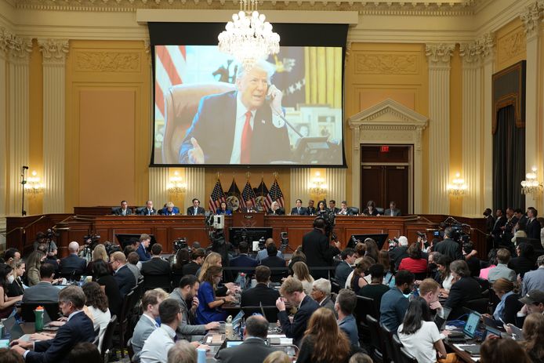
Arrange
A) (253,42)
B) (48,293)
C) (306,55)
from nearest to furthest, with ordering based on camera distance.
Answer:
(48,293) → (253,42) → (306,55)

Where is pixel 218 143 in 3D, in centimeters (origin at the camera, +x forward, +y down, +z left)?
(2136, -123, 172)

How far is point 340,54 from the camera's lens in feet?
71.1

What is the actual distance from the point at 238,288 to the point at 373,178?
1348cm

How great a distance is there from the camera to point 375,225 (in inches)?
736

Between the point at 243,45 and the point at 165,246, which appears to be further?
the point at 165,246

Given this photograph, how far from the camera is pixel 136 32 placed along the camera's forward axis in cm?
2169

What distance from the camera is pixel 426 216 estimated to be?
21.5 meters

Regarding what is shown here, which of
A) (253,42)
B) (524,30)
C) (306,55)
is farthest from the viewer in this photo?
(306,55)

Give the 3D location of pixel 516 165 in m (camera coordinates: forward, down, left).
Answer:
(18.53, -0.46, -6.81)

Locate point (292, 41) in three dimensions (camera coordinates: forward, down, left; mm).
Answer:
(21562, -4513, -672)

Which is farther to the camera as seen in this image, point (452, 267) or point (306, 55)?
point (306, 55)

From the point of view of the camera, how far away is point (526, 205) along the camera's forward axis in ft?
57.5

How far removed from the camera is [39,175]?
2164 centimetres

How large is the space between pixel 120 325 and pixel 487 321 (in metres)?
4.63

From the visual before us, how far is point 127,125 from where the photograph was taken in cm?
2186

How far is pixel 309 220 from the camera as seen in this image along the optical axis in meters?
18.8

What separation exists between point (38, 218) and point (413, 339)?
16658 mm

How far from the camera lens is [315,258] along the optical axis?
11.9 meters

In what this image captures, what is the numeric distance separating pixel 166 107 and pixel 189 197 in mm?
2986

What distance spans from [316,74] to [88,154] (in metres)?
7.90

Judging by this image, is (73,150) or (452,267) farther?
(73,150)

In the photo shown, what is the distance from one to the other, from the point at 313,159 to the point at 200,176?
3723 mm
